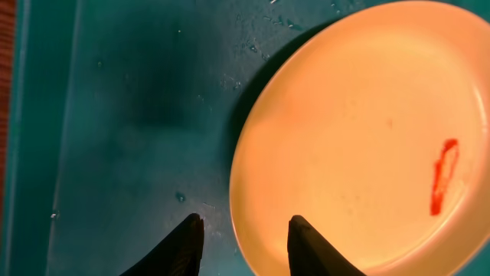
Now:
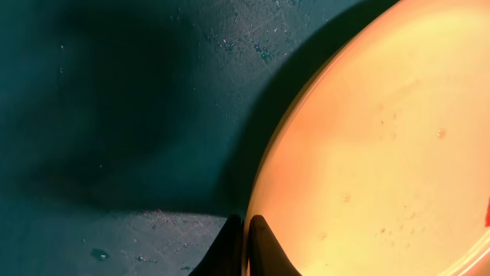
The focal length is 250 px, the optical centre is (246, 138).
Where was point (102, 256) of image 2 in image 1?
[182, 198]
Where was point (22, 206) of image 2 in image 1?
[143, 156]
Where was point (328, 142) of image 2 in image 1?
[335, 131]
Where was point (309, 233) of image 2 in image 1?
[321, 199]
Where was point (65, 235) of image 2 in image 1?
[163, 179]
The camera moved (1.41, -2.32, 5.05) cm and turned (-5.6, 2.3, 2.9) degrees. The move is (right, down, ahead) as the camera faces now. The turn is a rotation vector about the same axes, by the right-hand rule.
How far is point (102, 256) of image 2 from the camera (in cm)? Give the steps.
Same point in image 1: (182, 198)
Lens distortion: small
Corrected for the turn = (182, 198) rotated by (5.6, -2.3, -2.9) degrees = (175, 177)
Parallax in y = 177 − 256 = -79 px
Pixels from centre = 177 − 138 = 39 px
Depth = (focal length × move down − pixels from centre × move ahead) ÷ parallax = (250 × (-2.32) − 39 × 5.05) ÷ (-79) = (-580 − 196.95) ÷ (-79) = -776.95 ÷ (-79) = 9.8 cm
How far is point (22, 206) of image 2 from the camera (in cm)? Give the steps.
Same point in image 1: (143, 156)
Lens distortion: small
Corrected for the turn = (143, 156) rotated by (5.6, -2.3, -2.9) degrees = (132, 137)
Parallax in x = 132 − 22 = 110 px
Pixels from centre = 132 − 246 = -114 px
Depth = (focal length × move right − pixels from centre × move ahead) ÷ parallax = (250 × 1.41 − (-114) × 5.05) ÷ 110 = (352.5 − (-575.7)) ÷ 110 = 928.2 ÷ 110 = 8.4 cm
